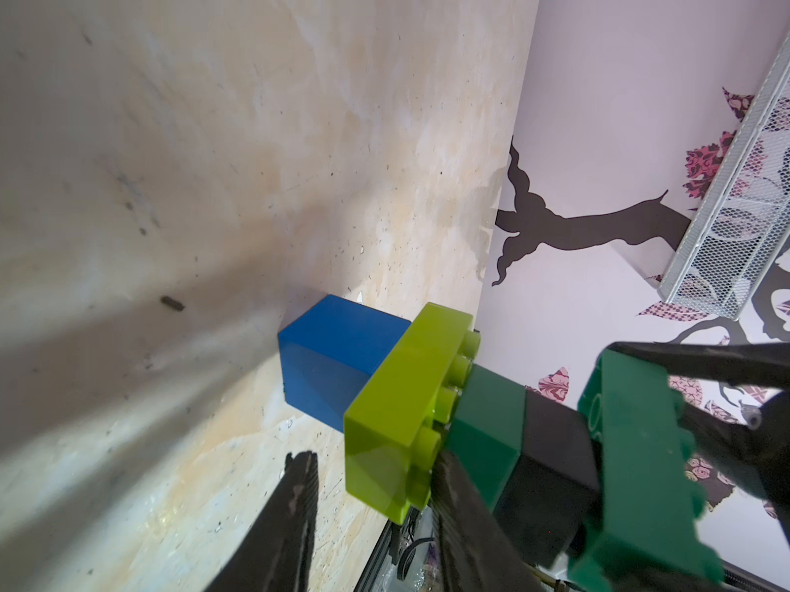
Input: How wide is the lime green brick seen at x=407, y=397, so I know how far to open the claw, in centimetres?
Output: 2.7 centimetres
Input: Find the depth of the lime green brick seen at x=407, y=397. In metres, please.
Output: 0.093 metres
